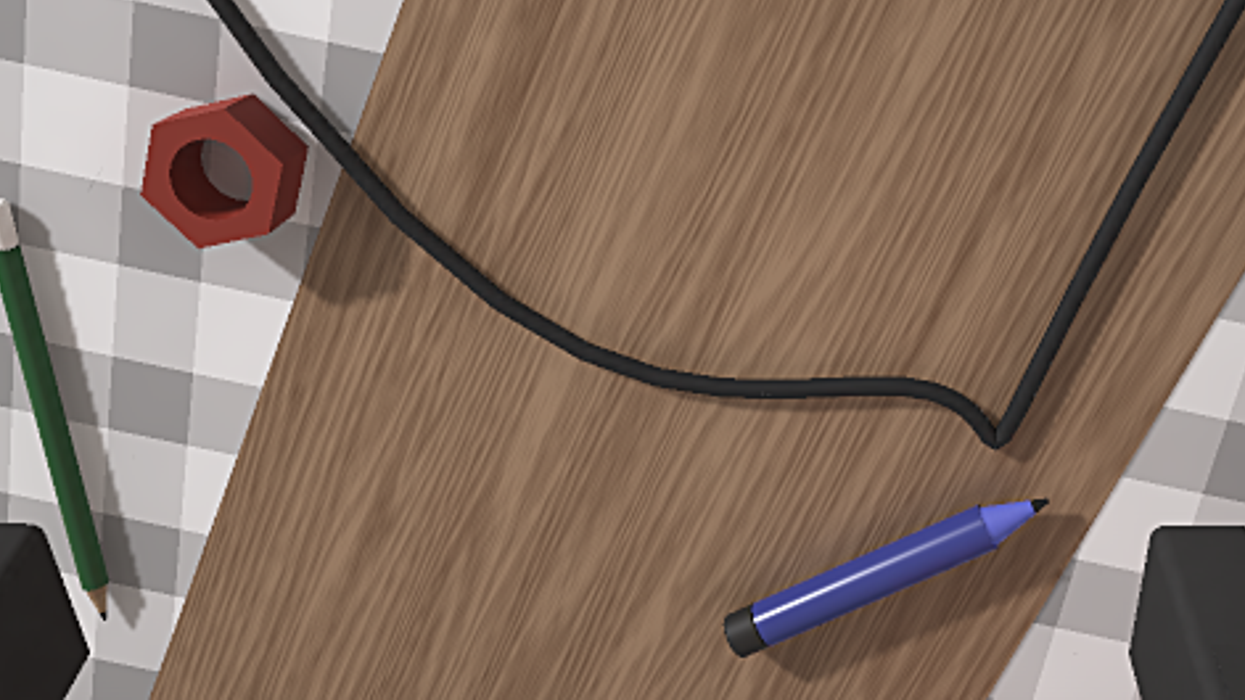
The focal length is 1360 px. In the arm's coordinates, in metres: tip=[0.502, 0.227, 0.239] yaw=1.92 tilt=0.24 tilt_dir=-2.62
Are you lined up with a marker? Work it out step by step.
Marker: pixel (876, 574)
Spot straight below the gripper: (772, 34)
Offset right in the picture ≈ 0.032 m
Offset up in the picture ≈ -0.169 m
Picture right, in the arm's axes = (cos(yaw), sin(yaw)) = (cos(1.92), sin(1.92)) = (-0.342, 0.940)
Picture up, in the arm's axes = (-sin(yaw), cos(yaw)) = (-0.940, -0.342)
Move = offset right * picture right + offset up * picture up = 0.032 * (-0.342, 0.940) + (-0.169) * (-0.940, -0.342) = (0.148, 0.088) m
New position = tip + move = (0.502, 0.227) + (0.148, 0.088) = (0.650, 0.315) m
Distance to move = sqrt(0.148^2 + 0.088^2) = 0.172 m
Lined up (within 0.02 m)? 0.172 >= 0.02, so no
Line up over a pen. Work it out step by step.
Pen: pixel (46, 397)
Spot straight below the gripper: (772, 34)
Offset right in the picture ≈ -0.231 m
Offset up in the picture ≈ -0.115 m
Picture right, in the arm's axes = (cos(yaw), sin(yaw)) = (cos(1.92), sin(1.92)) = (-0.342, 0.940)
Picture up, in the arm's axes = (-sin(yaw), cos(yaw)) = (-0.940, -0.342)
Move = offset right * picture right + offset up * picture up = -0.231 * (-0.342, 0.940) + (-0.115) * (-0.940, -0.342) = (0.187, -0.178) m
New position = tip + move = (0.502, 0.227) + (0.187, -0.178) = (0.689, 0.049) m
Distance to move = sqrt(0.187^2 + (-0.178)^2) = 0.258 m
Lined up already (within 0.02 m)? 0.258 >= 0.02, so no
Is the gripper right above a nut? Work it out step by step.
Nut: pixel (191, 186)
Spot straight below the gripper: (772, 34)
Offset right in the picture ≈ -0.174 m
Offset up in the picture ≈ -0.044 m
Picture right, in the arm's axes = (cos(yaw), sin(yaw)) = (cos(1.92), sin(1.92)) = (-0.342, 0.940)
Picture up, in the arm's axes = (-sin(yaw), cos(yaw)) = (-0.940, -0.342)
Move = offset right * picture right + offset up * picture up = -0.174 * (-0.342, 0.940) + (-0.044) * (-0.940, -0.342) = (0.101, -0.149) m
New position = tip + move = (0.502, 0.227) + (0.101, -0.149) = (0.603, 0.078) m
Distance to move = sqrt(0.101^2 + (-0.149)^2) = 0.180 m
Lined up (within 0.02 m)? 0.180 >= 0.02, so no
